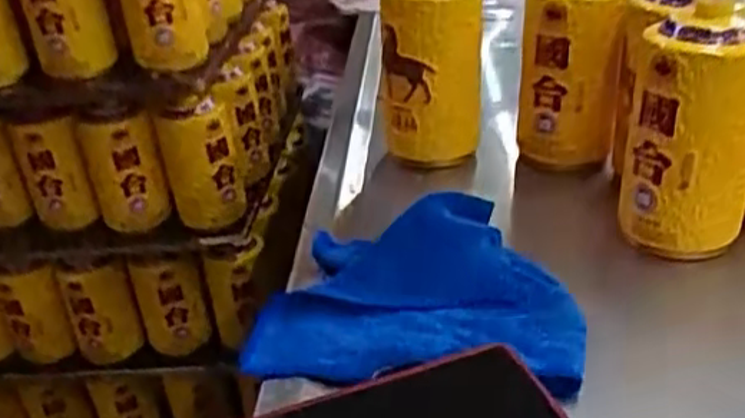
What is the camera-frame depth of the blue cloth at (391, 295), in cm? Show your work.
Opposite edges: (254, 321), (587, 345)
Actual span across the view ≈ 22.0 cm
Span in the image = √((587 − 254)² + (345 − 321)²) = 334 px
Focal length ≈ 820 px
Distance from the camera = focal length × actual span ÷ span in the image = 820 × 22.0 ÷ 334 = 54.0 cm
